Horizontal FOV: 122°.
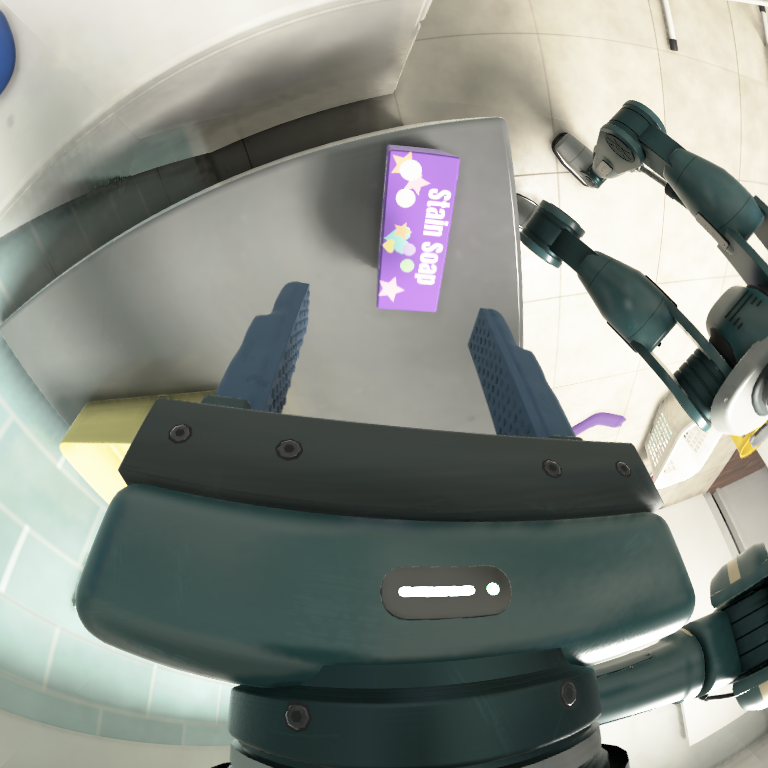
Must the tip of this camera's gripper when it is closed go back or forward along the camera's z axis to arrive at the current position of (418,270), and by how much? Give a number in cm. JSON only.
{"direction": "forward", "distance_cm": 4.0}

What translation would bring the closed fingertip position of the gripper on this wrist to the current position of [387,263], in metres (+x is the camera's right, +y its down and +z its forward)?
(-0.002, -0.035, 0.037)

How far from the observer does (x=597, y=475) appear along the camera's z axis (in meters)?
0.066

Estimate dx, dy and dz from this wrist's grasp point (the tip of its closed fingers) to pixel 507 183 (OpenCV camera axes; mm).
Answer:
(79, -105, 57)

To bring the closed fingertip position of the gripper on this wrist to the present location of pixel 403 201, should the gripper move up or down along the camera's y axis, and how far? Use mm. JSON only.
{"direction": "up", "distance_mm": 62}

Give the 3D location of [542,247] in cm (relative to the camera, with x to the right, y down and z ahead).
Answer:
(28.6, -24.7, 58.0)

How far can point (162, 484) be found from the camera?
0.051 metres

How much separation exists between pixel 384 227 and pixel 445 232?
1.25 inches

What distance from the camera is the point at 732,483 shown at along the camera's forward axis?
89.98 inches

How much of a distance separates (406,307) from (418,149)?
0.092 m

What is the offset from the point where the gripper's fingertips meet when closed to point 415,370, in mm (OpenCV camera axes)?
(23, 18, 161)

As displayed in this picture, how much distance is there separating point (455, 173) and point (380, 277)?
6.9 centimetres

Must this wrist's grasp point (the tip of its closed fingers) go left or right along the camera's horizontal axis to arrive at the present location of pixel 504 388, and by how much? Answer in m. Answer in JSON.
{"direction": "right", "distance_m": 0.036}

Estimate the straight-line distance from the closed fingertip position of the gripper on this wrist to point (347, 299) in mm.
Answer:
125

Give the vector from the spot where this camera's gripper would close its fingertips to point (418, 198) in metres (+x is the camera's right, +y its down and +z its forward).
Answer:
(0.013, -0.063, 0.014)

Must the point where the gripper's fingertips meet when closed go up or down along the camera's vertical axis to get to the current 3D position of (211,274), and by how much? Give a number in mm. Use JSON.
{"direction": "up", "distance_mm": 55}

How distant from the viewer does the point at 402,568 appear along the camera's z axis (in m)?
0.046

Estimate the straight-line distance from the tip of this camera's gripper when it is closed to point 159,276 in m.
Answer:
0.216

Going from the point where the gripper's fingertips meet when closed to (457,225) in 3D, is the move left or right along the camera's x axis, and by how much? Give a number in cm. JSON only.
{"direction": "right", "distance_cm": 4.7}

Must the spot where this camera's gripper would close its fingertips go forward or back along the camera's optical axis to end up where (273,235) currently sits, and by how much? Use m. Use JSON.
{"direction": "forward", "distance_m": 0.081}
